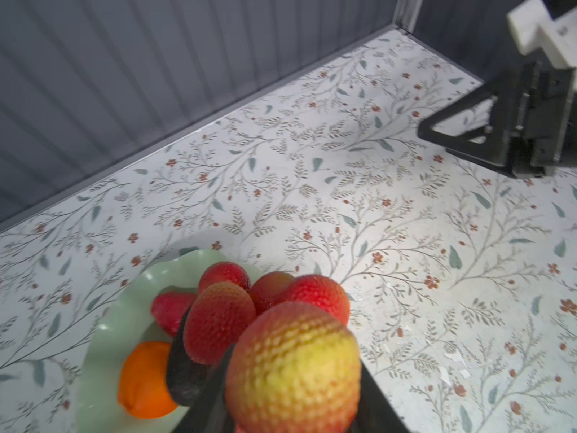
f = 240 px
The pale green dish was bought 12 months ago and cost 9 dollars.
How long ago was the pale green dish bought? 12 months ago
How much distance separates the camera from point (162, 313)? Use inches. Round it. 11
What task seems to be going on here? A robot seems to be picking up or placing a piece of fruit at a dish.
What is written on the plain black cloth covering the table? The cloth isn't plain black; it is pale with a pattern of leaves and small flowers.
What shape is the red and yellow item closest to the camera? Roughly round
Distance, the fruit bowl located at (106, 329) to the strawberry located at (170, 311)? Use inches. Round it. 3
